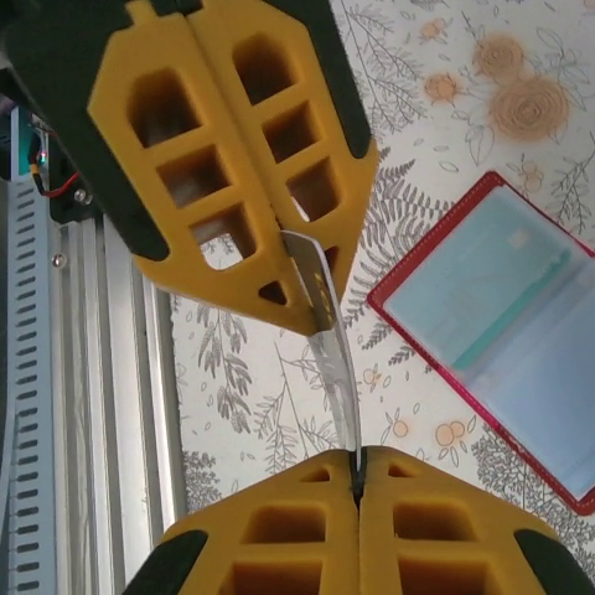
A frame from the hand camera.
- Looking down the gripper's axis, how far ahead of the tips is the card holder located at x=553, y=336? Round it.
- 15 cm
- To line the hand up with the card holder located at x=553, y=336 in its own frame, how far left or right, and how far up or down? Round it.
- right 10 cm; down 6 cm
